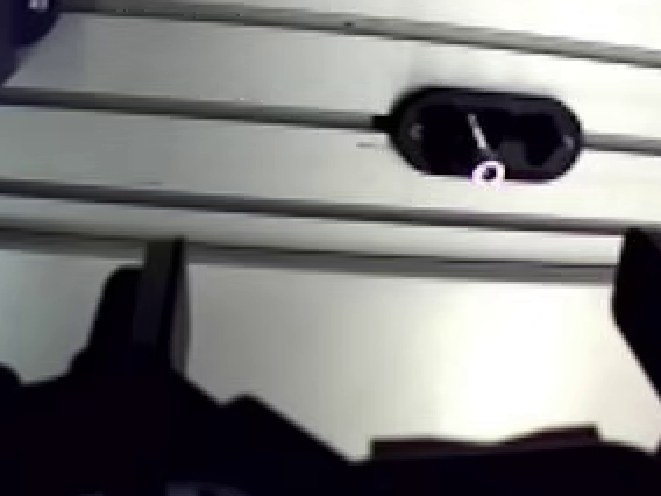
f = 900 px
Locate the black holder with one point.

(552, 143)

